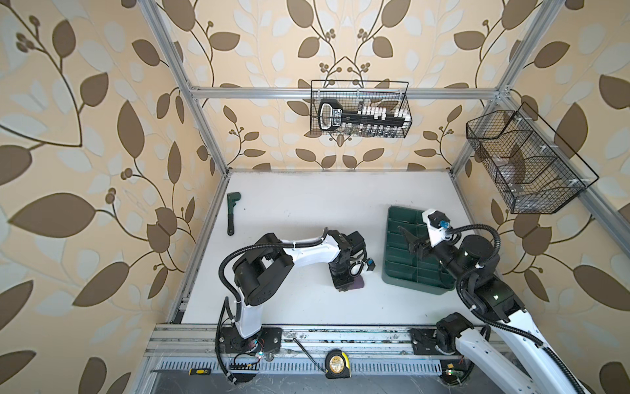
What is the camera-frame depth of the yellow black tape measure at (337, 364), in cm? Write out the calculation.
Opposite edges: (325, 364), (349, 363)
Real span: about 7.1 cm
Apparent span = sqrt((349 - 325)^2 + (364 - 363)^2) = 24 px
Focal length: about 240 px
Depth = focal length * real span / apparent span = 240 * 7.1 / 24 = 71.0 cm
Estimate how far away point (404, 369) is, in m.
0.711
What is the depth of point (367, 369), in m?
0.709
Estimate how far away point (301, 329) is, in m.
0.782
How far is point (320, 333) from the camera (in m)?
0.775
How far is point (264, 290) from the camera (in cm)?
47.5
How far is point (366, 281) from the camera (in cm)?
86.8
